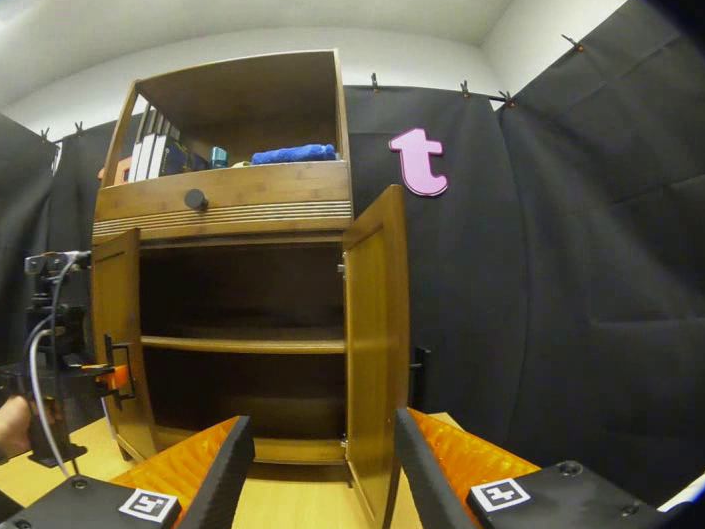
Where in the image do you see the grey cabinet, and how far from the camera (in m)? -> There isn't a grey cabinet in this view.
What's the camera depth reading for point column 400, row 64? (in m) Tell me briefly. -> Its depth is about 1.272 m.
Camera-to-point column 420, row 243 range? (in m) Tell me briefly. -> Somewhere near 1.047 m.
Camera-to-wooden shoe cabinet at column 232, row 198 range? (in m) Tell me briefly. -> Roughly 0.579 m.
